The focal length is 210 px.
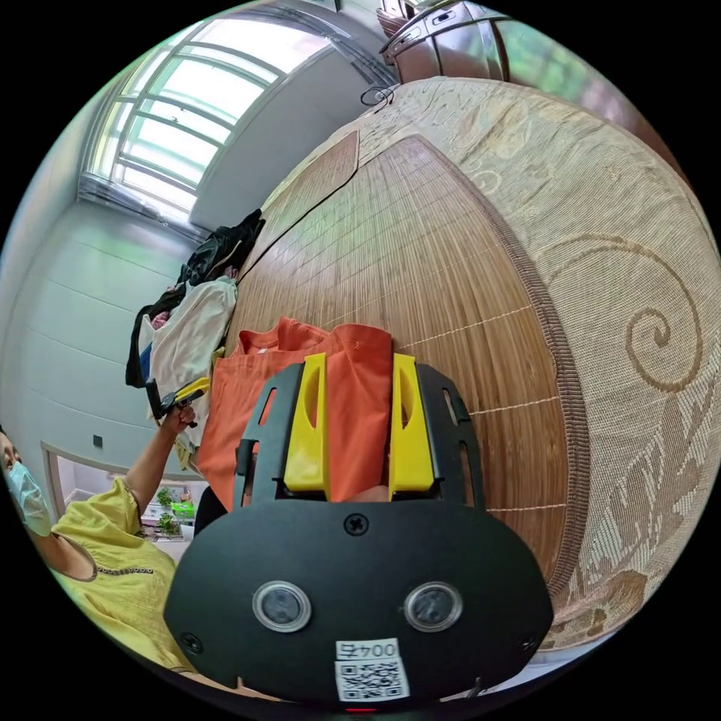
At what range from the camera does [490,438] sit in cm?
12.9

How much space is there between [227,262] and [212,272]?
0.088m

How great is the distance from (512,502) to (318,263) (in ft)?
1.428

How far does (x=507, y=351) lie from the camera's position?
136mm

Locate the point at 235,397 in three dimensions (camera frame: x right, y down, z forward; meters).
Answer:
(-0.303, 0.076, 0.446)

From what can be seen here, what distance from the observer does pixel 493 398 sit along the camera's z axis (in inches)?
5.35

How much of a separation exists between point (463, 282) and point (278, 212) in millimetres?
949

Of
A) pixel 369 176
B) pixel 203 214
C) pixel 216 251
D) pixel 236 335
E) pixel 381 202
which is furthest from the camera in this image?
pixel 203 214

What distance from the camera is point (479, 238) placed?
169 millimetres

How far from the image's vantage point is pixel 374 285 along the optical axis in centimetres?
25.4

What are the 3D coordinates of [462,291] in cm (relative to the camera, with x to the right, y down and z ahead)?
(9.2, -6.9, 17.4)

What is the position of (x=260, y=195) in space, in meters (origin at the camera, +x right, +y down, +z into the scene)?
(-1.059, -1.776, 1.613)

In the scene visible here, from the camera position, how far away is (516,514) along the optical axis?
0.322ft

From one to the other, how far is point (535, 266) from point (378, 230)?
0.232 metres

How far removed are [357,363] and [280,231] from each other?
0.657 meters

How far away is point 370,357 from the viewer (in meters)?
0.204

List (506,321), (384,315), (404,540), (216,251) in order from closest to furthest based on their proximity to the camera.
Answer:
1. (404,540)
2. (506,321)
3. (384,315)
4. (216,251)

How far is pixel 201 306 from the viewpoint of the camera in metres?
0.671

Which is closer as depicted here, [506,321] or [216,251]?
[506,321]

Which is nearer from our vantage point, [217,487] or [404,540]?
[404,540]

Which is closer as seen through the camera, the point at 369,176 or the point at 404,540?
the point at 404,540

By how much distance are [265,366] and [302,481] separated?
345 millimetres

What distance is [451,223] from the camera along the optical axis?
0.646 ft
